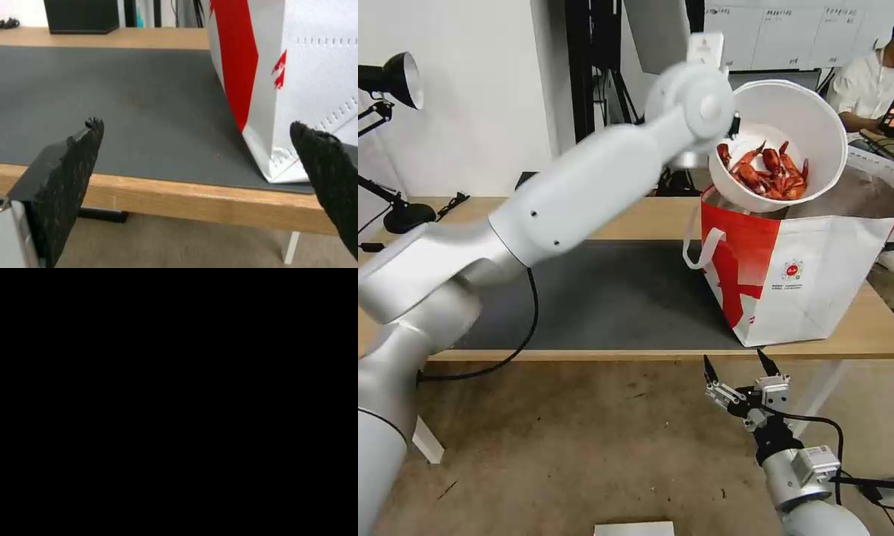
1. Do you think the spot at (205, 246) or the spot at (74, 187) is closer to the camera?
The spot at (74, 187)
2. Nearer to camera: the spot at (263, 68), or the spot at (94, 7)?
The spot at (263, 68)
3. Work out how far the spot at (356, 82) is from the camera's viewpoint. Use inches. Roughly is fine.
Approximately 7in
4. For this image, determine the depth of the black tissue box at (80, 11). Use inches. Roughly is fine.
Approximately 28in
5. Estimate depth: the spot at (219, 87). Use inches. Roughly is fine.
Approximately 16in
